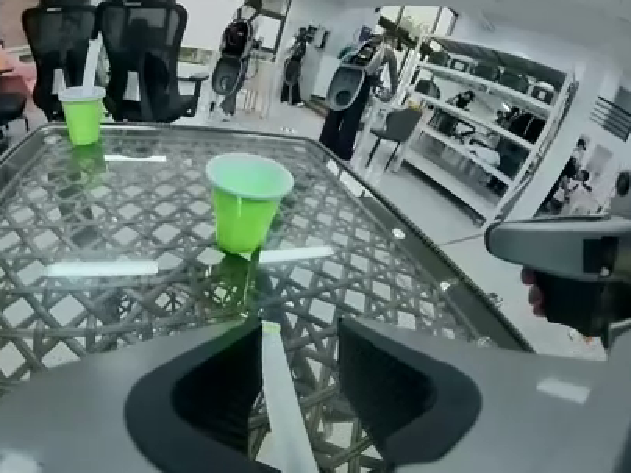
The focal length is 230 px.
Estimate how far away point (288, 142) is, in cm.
53.6
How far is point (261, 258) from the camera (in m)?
0.239
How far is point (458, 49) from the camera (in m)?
2.462
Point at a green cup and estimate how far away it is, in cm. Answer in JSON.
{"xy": [252, 184], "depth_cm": 21.0}
